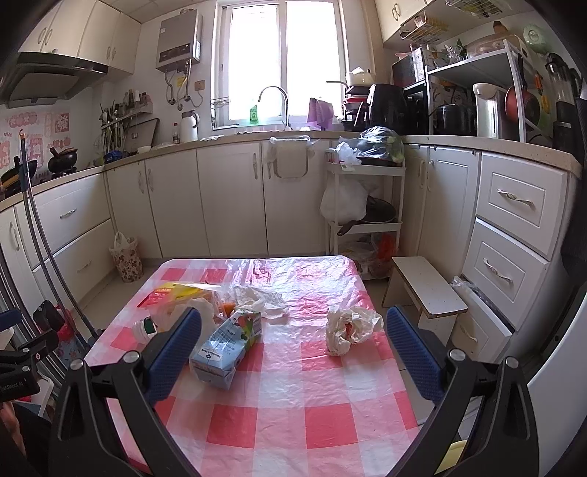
Are the camera and point (419,104) separated by more than 200 cm?
=> Nope
Between point (252,338) and point (277,255), how much farther out is the latter in cm? A rough figure will do.
=> 104
Could you estimate how far point (296,155) is from the camera in cm? A rough figure will do.
=> 100
Check whether the distance from the camera to point (295,215) is below 50 cm.
=> Nope
What margin of depth does point (195,245) have over point (321,149) in cm? A rough figure will do.
=> 24
